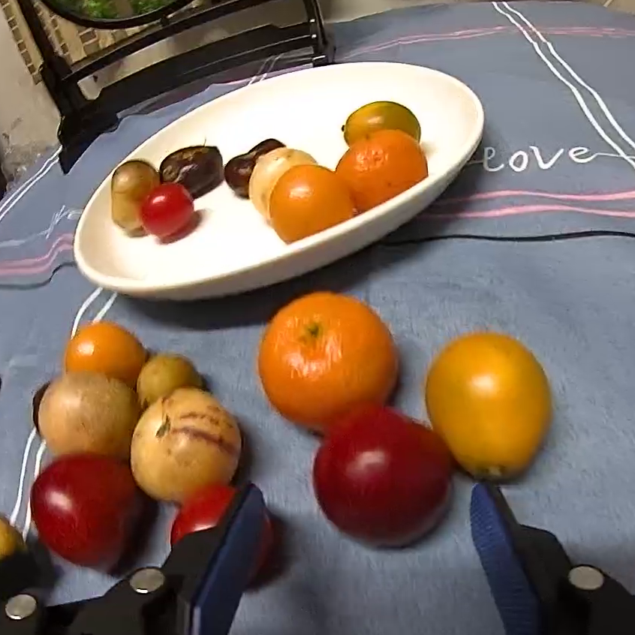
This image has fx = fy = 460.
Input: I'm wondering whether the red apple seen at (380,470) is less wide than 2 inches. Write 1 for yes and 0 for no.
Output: 1
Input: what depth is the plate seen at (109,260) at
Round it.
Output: 9 inches.
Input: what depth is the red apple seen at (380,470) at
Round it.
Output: 4 inches.
